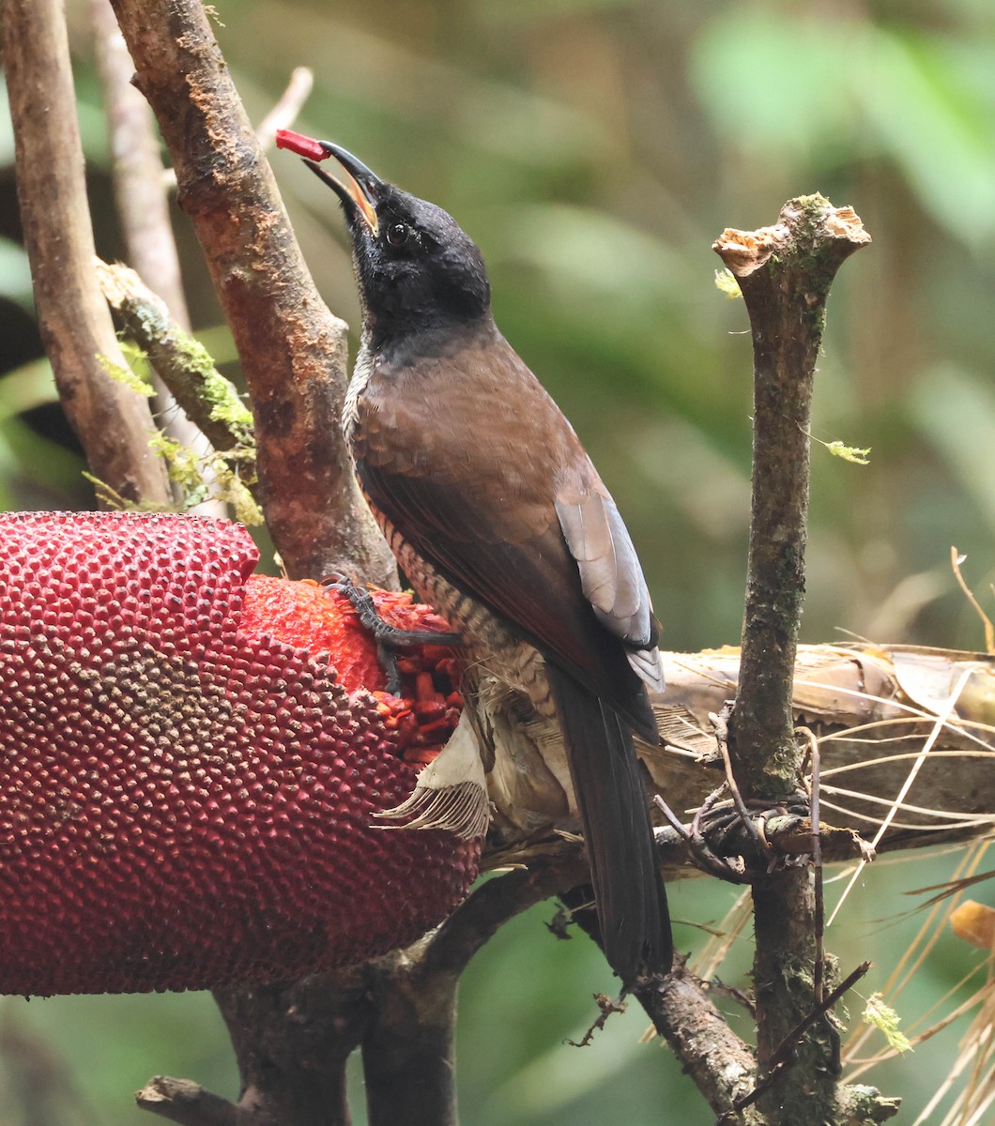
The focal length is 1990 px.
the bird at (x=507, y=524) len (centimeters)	25.0
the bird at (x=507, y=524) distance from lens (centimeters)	54.9
